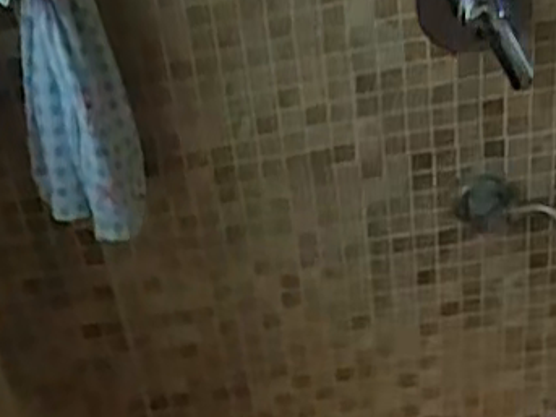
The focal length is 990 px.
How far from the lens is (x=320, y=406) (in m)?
1.250

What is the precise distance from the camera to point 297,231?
1.106 metres

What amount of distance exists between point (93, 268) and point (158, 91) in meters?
0.254

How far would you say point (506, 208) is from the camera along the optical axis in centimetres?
111.3

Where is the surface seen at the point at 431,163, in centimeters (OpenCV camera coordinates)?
(16.3, -4.8, 106.8)

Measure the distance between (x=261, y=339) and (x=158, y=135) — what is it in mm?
326

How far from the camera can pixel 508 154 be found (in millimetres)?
1097

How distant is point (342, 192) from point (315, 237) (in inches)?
2.67

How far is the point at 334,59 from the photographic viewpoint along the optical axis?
98.1cm

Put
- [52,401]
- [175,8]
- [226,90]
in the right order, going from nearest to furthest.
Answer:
[175,8]
[226,90]
[52,401]

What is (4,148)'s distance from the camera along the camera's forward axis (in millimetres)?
984

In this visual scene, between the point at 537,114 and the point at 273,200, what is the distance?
295mm

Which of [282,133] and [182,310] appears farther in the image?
[182,310]

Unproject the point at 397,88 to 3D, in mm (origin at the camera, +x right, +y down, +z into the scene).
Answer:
(121, -122, 1015)

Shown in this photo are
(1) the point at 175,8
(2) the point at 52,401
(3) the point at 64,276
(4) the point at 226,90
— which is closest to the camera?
(1) the point at 175,8

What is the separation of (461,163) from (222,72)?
29.3 cm

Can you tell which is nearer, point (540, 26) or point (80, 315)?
point (540, 26)

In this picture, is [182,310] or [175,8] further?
[182,310]

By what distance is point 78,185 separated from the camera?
90.4cm

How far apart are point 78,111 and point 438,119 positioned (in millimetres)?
392

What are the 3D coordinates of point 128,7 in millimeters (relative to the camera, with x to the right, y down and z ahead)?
(-128, -173, 844)

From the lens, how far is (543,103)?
107.4cm

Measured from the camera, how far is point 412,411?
1273 mm
